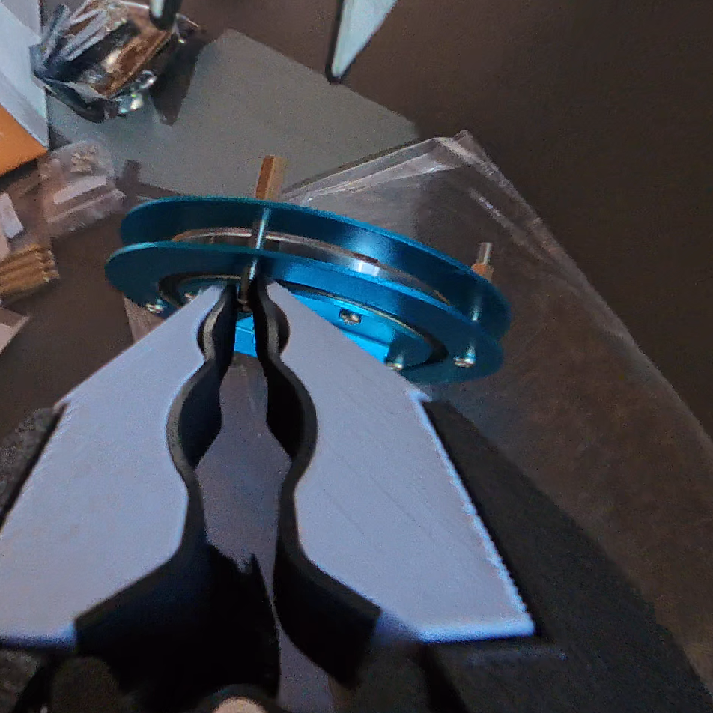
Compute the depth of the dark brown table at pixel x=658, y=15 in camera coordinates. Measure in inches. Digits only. 10.9
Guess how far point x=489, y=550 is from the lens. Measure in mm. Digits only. 77
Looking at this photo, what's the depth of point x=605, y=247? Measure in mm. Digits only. 244
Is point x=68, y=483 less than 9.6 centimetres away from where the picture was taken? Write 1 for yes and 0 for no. 1
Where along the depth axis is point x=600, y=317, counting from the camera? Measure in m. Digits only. 0.235
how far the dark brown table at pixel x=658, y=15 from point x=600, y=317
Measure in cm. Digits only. 14.1
